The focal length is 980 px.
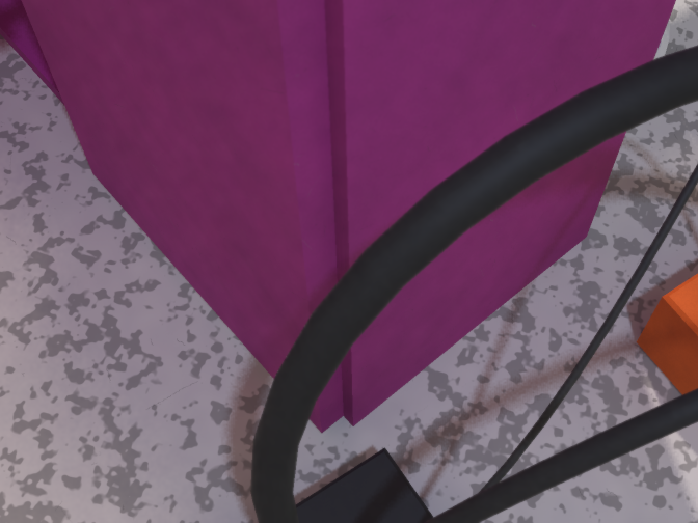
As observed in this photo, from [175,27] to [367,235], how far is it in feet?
0.310

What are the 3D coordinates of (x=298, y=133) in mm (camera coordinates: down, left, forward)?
(-36, 14, 279)

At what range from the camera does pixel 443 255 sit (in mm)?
408

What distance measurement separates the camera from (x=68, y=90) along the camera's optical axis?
0.484 meters

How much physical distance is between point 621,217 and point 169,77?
0.305 m

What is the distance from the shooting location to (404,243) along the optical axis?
238mm

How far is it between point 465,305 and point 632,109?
0.823 feet

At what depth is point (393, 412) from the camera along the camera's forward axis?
1.620 ft

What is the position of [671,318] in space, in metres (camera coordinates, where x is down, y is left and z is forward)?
(0.027, -0.155, 0.467)

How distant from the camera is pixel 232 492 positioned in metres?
0.475

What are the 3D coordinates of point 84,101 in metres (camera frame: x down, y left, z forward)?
(-0.075, 0.124, 0.468)

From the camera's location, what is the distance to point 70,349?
1.686ft

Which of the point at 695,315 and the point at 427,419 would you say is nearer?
the point at 695,315

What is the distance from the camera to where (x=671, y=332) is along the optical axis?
47.3cm

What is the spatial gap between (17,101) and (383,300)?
1.377 feet

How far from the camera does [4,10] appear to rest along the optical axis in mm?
617

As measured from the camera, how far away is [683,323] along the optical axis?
45.9 cm

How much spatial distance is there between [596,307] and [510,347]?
53mm

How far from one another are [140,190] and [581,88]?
8.72 inches
